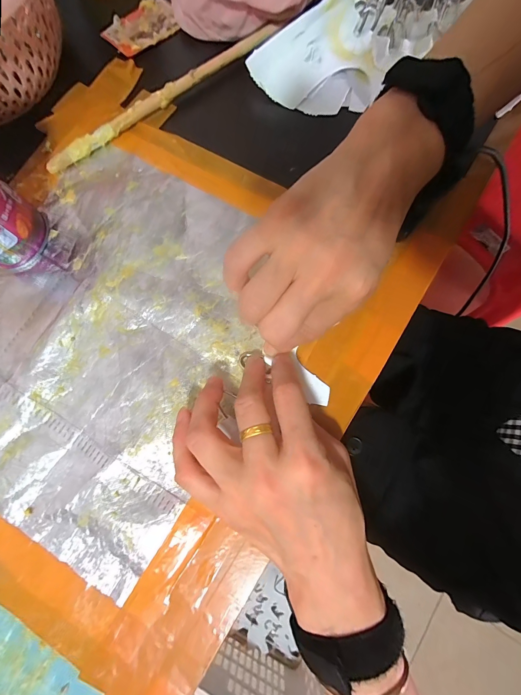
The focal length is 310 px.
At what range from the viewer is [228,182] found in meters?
0.27

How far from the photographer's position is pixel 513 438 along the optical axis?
8.76 inches

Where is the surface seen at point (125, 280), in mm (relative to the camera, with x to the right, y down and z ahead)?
(-108, -54, 245)

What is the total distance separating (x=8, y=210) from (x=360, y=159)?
245mm

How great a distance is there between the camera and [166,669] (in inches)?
7.43

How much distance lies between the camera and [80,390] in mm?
231

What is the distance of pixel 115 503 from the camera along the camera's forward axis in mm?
208

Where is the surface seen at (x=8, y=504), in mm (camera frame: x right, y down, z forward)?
(-173, 108, 210)

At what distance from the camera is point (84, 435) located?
0.22 meters

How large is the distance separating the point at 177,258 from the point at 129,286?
1.76 inches

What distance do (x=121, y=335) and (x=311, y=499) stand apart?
181 mm

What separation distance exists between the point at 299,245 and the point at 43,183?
0.26m

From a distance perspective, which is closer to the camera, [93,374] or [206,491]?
[206,491]

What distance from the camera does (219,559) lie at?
20.8cm

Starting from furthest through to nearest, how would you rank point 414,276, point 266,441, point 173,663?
1. point 414,276
2. point 173,663
3. point 266,441

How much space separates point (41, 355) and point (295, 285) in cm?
20.1

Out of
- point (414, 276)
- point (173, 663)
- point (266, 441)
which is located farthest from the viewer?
point (414, 276)

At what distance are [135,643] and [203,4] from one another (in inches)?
19.47

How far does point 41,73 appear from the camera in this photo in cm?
27.1

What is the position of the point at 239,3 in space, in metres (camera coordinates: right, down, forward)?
(-0.018, -0.301, 0.268)

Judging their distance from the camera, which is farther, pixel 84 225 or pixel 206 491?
pixel 84 225

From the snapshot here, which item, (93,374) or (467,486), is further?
(467,486)

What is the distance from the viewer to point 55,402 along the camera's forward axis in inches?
9.04
